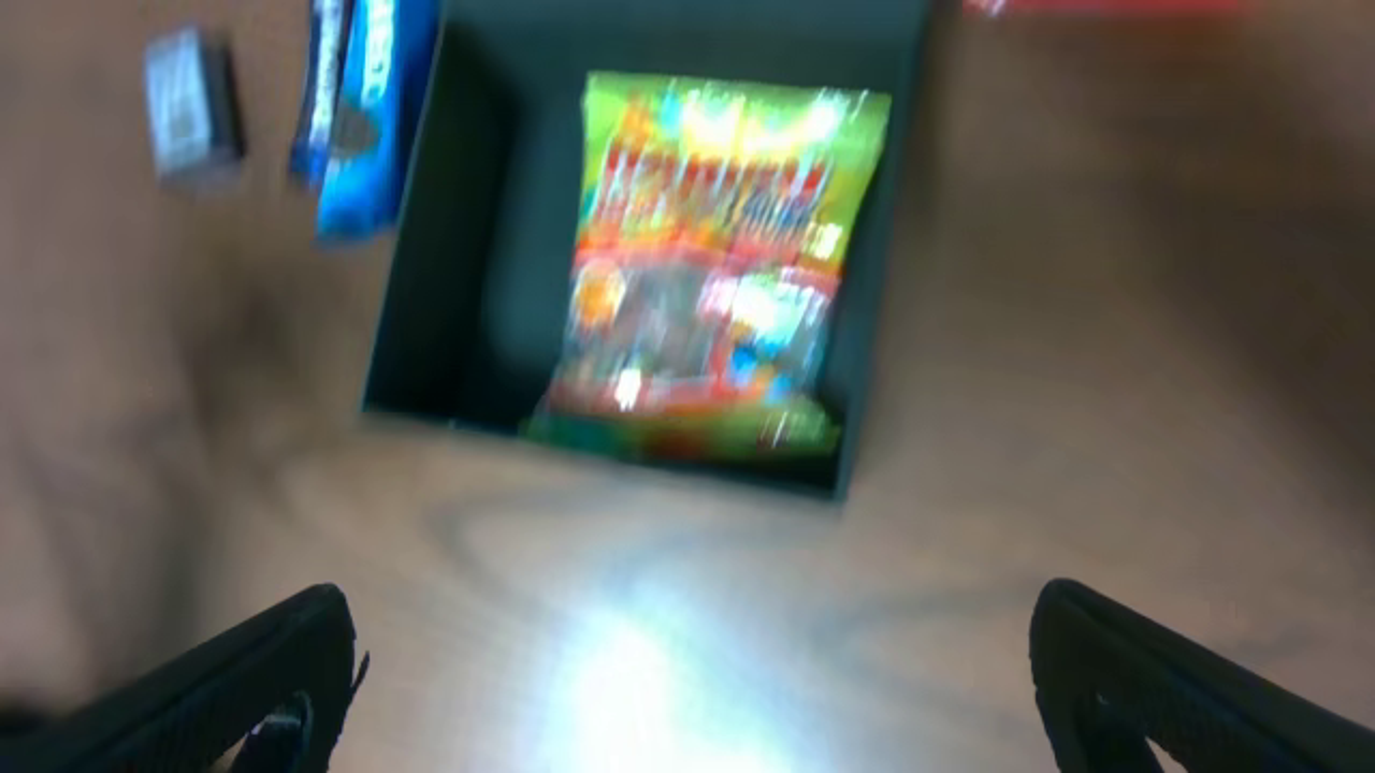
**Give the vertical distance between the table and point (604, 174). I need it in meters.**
It's 0.020 m up.

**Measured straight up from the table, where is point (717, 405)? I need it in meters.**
It's 0.023 m up.

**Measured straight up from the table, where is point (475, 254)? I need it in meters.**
It's 0.018 m up.

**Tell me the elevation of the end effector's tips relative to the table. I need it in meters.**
The drop is 0.232 m.

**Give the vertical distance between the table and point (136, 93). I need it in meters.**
It's 0.000 m up.

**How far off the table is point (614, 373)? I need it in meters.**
Its height is 0.027 m.

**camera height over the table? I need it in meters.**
The camera is at 0.328 m.

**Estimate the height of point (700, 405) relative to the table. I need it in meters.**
It's 0.023 m up.

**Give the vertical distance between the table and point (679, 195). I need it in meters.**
It's 0.023 m up.

